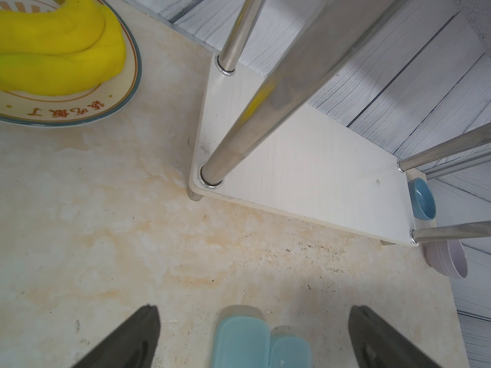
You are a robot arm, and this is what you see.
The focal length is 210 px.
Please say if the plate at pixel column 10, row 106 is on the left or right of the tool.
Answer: left
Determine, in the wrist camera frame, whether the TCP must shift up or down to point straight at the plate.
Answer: up
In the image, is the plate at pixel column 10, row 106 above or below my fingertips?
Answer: above
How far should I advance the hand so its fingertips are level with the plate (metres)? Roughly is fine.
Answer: 0.15
